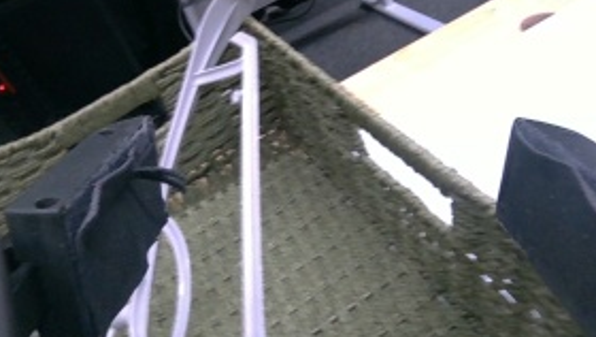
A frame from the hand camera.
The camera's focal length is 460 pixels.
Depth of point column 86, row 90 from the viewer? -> 161 cm
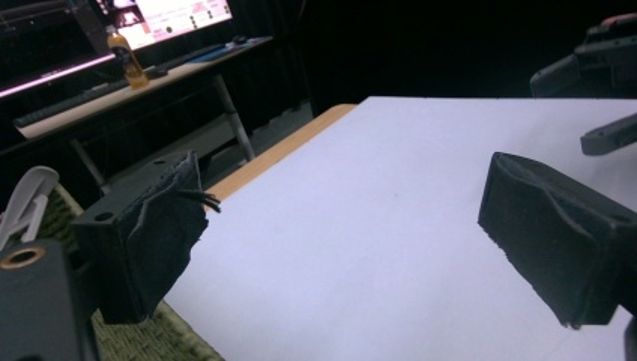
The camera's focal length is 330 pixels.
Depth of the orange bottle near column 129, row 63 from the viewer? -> 117 cm
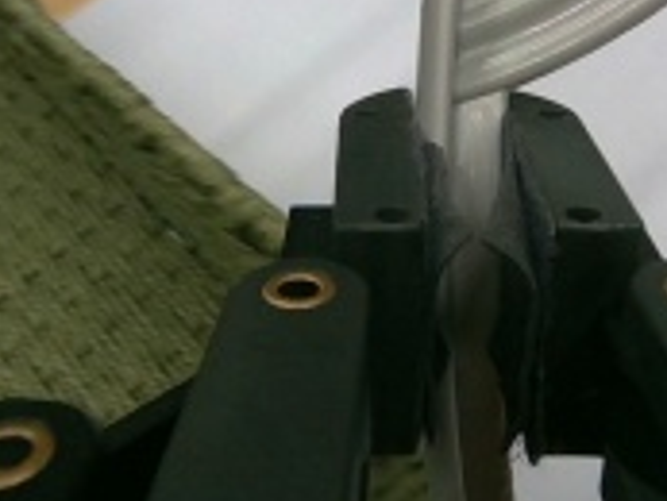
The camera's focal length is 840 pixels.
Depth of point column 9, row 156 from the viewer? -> 35 cm
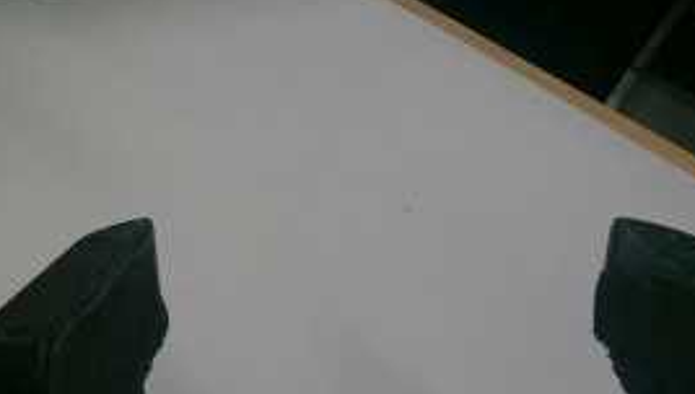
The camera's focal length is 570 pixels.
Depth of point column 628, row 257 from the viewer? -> 9 cm
